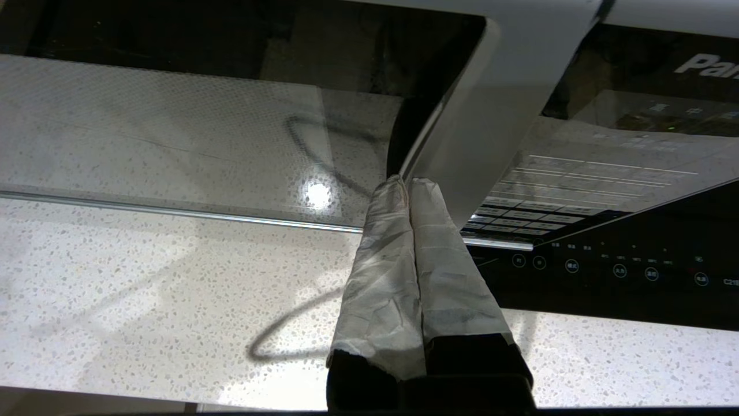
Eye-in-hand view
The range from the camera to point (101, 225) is 0.345 m.
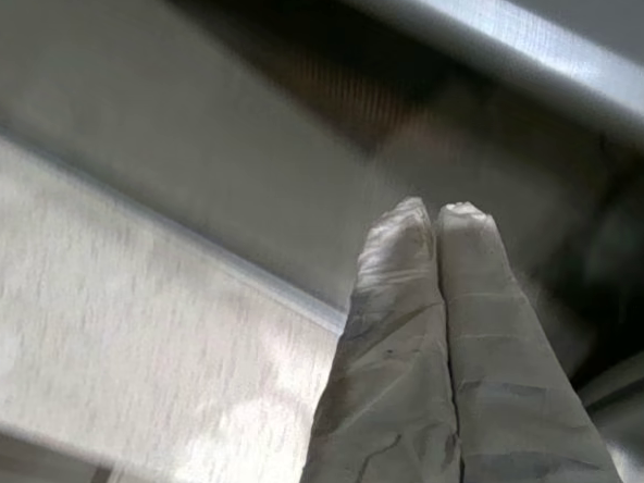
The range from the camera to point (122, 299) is 0.424 m.
